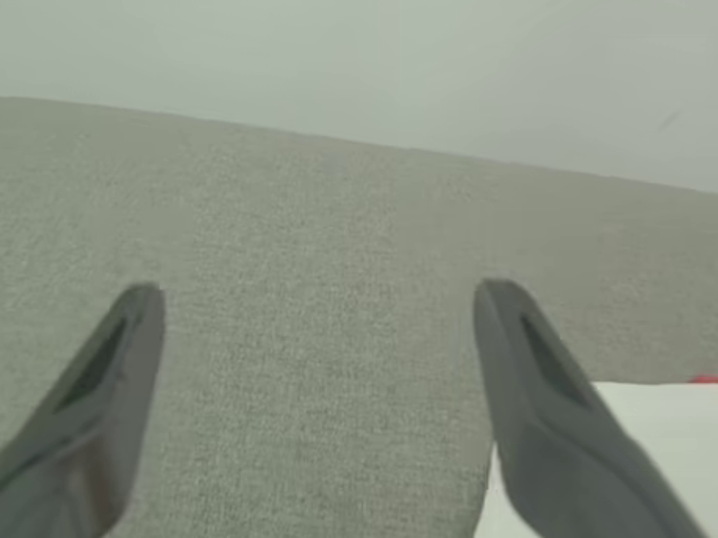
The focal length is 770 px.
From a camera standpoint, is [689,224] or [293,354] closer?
[293,354]

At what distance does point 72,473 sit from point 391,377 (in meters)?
0.210

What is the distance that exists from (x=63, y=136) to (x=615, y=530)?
16.90 inches

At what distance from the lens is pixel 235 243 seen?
343 millimetres

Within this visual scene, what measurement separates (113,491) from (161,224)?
27.9 cm

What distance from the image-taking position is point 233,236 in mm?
348

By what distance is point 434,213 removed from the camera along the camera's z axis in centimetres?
40.0

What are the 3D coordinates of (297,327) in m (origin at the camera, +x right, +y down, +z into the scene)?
(-0.024, 0.023, 0.296)

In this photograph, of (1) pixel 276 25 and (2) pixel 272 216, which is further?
(1) pixel 276 25

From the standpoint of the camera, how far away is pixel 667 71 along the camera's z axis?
649 millimetres

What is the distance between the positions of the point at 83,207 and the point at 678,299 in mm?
284

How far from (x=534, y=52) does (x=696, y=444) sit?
1.534 feet

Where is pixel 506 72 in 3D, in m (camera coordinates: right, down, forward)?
(0.123, -0.166, 0.649)

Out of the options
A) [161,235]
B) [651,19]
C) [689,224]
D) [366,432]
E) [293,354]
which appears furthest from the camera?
[651,19]

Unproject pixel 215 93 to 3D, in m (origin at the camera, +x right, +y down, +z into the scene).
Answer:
(-0.126, -0.155, 0.657)

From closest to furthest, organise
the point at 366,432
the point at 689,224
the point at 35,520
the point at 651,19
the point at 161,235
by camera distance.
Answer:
the point at 35,520 < the point at 366,432 < the point at 161,235 < the point at 689,224 < the point at 651,19

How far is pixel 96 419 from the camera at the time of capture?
0.259ft

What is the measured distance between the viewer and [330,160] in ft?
1.469

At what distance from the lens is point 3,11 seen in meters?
0.623

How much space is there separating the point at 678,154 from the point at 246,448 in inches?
22.25

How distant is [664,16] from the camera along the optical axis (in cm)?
62.7

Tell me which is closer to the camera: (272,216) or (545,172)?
(272,216)

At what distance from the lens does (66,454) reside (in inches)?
2.96
